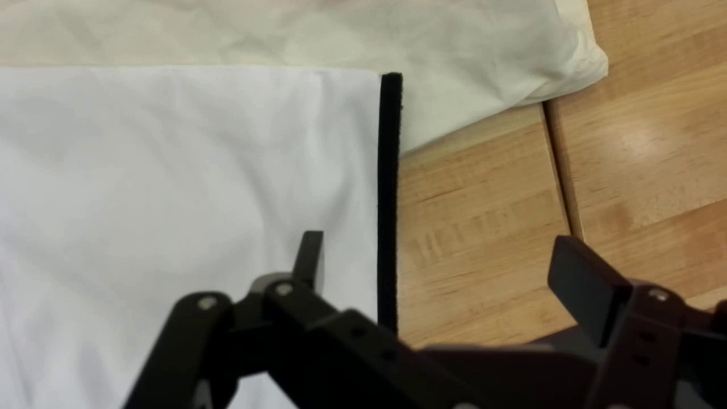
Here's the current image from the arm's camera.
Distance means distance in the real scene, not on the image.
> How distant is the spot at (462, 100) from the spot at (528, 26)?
2.3 inches.
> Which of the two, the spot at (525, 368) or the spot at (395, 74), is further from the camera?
The spot at (395, 74).
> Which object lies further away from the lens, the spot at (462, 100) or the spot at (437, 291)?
The spot at (437, 291).
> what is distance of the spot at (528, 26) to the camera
10.1 inches.
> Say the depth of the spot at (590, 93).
11.4 inches.
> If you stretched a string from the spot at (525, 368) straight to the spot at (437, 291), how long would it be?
9.4 inches.
